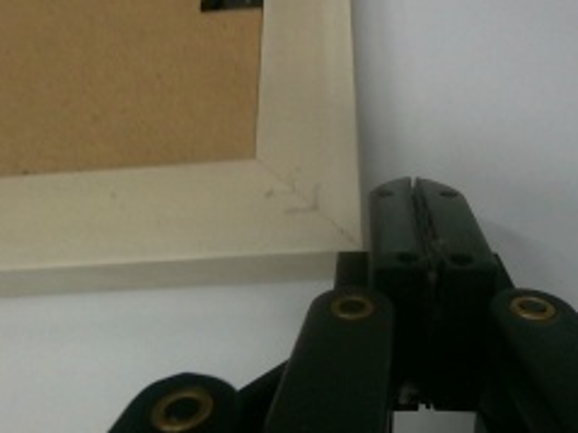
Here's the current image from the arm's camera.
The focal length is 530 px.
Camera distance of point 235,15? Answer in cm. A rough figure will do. 16
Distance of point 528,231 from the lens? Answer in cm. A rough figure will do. 12
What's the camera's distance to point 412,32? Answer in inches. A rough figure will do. 6
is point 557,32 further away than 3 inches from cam Yes.
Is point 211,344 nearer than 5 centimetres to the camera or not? No.
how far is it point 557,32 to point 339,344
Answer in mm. 125
